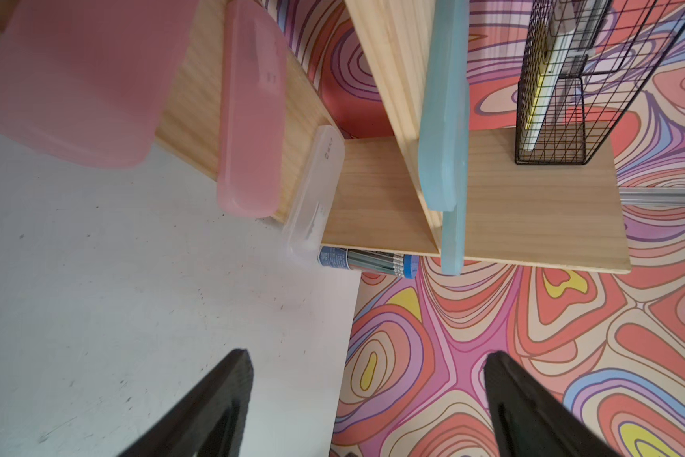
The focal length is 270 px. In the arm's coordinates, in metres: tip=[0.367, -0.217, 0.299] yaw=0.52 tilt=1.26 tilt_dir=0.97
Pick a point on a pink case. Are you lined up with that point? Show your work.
Pink case: pixel (254, 38)
Going straight down, the gripper lands at: (7, 285)
Offset right in the image ≈ 0.142 m
Offset up in the image ≈ 0.220 m
Image right, in the arm's axes = (cos(yaw), sin(yaw)) = (cos(0.52), sin(0.52)) = (0.868, 0.497)
Image up, in the arm's axes = (-sin(yaw), cos(yaw)) = (-0.497, 0.868)
Move = offset right × image right + offset up × image up = 0.142 × (0.868, 0.497) + 0.220 × (-0.497, 0.868) = (0.014, 0.262) m
New position = tip + move = (0.367, -0.217) + (0.014, 0.262) = (0.381, 0.045) m
Length of the move = √(0.014² + 0.262²) = 0.262 m
Lined up (within 0.02 m)? 0.262 ≥ 0.02, so no
